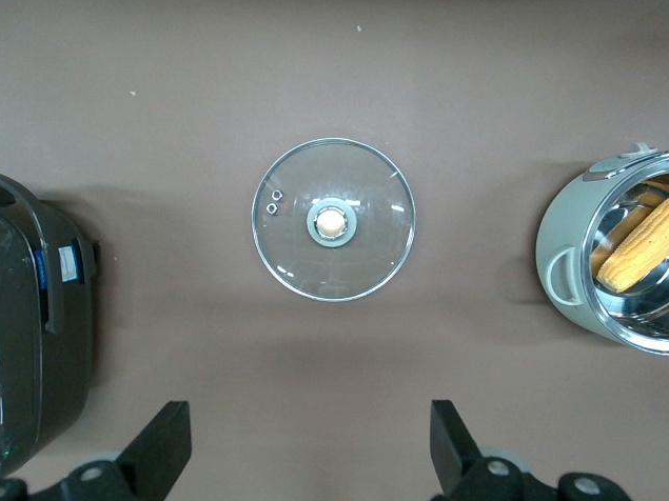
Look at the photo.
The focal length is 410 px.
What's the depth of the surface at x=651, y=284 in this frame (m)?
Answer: 0.552 metres
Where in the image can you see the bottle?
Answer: not in the image
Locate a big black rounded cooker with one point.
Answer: x=38, y=324
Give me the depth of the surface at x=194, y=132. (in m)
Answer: 0.598 metres
